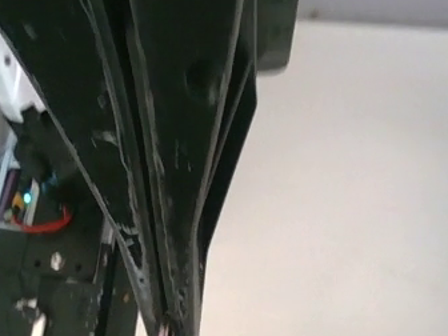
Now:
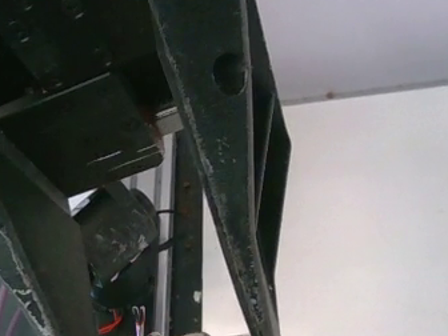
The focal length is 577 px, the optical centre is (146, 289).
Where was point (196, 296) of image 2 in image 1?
hidden
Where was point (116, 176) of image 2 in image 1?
moved
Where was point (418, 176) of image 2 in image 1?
[382, 120]
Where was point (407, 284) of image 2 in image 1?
[350, 226]
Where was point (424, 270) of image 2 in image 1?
[369, 214]
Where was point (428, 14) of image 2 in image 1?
out of view
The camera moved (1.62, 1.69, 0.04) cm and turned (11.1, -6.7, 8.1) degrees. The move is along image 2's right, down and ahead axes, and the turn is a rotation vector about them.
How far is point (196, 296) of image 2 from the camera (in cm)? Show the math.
In image 1: hidden, so can't triangulate
Estimated depth ~ 58.5 cm
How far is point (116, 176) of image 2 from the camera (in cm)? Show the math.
In image 1: it moved, so can't triangulate
Estimated depth ~ 19.9 cm
